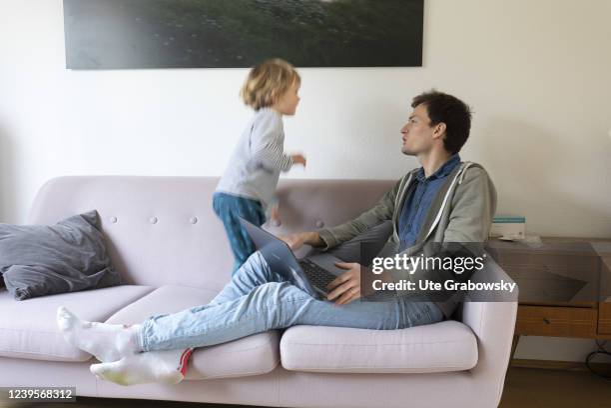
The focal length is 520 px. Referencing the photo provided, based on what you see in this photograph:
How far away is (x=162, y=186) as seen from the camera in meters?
2.23

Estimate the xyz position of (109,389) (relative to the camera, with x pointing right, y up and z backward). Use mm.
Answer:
(-633, -597, -1689)

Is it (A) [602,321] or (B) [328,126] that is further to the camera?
(B) [328,126]

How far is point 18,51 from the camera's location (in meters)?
2.49

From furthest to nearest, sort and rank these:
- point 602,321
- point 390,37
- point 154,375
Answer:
1. point 390,37
2. point 602,321
3. point 154,375

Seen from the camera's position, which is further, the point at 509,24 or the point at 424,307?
the point at 509,24

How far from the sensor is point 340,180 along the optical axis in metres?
2.18

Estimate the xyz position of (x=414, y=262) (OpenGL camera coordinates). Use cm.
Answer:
(34, -18, -163)

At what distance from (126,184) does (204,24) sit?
0.78 meters

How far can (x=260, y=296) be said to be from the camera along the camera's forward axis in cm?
160

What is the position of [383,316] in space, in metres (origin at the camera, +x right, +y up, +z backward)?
(0.23, -0.33, -1.56)

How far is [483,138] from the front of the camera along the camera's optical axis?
228cm

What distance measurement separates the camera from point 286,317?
1.57 metres

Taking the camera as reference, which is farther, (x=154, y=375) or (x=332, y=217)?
(x=332, y=217)

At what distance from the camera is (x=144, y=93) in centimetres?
243

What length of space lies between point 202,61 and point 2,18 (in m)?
1.00

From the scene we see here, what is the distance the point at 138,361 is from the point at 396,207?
1.02 metres

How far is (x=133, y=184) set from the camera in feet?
7.41

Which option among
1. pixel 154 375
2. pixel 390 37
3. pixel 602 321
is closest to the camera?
pixel 154 375

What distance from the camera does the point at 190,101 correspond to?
7.91ft

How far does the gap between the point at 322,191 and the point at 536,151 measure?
95 cm

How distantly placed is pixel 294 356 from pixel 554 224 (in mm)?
1406

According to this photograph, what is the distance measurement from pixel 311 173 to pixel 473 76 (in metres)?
0.82
